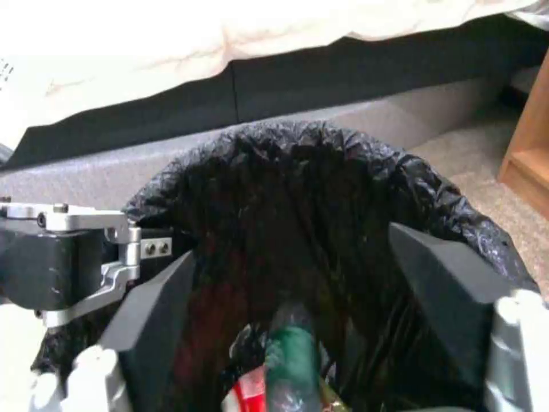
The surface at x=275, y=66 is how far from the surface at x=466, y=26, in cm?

I get 37.5 centimeters.

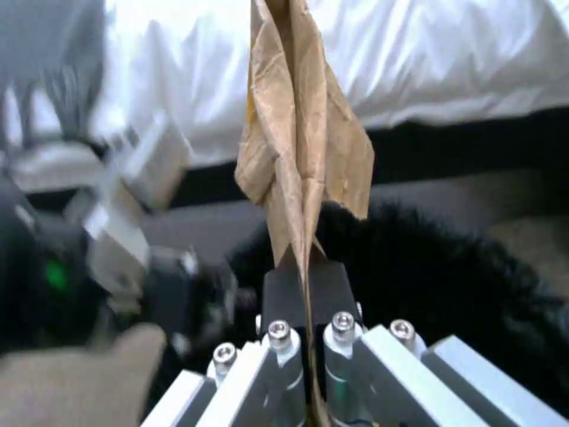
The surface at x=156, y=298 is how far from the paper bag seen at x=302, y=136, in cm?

I get 11.5 centimeters.

